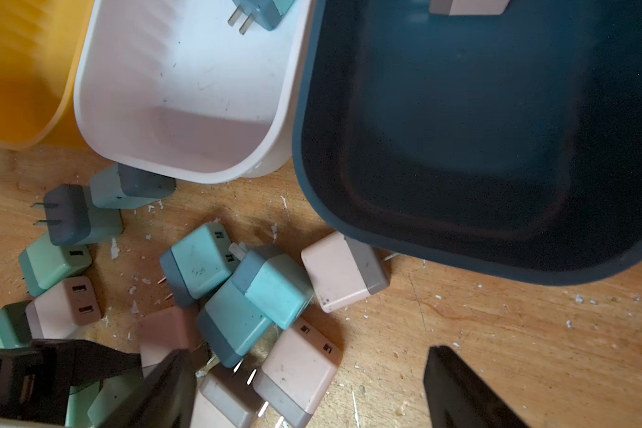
The dark blue tray at (x=501, y=116) — how much sideways and how much up or down to line up?
Answer: Right: 12.0 cm and up: 3.6 cm.
Determine the left-right offset of the loose plugs at (x=239, y=281) from the fingertips.
Answer: Left: 4.5 cm.
